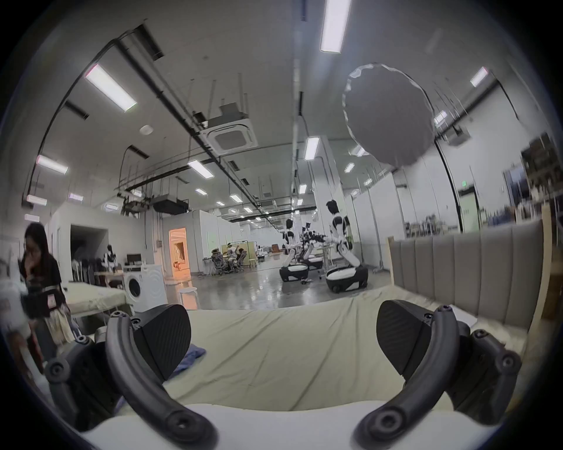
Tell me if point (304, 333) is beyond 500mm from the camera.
yes
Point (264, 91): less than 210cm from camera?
no
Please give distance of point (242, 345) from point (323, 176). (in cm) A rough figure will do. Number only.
686
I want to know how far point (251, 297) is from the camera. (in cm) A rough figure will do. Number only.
320
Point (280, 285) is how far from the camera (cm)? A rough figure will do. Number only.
383
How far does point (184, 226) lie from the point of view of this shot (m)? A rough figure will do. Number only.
7.37
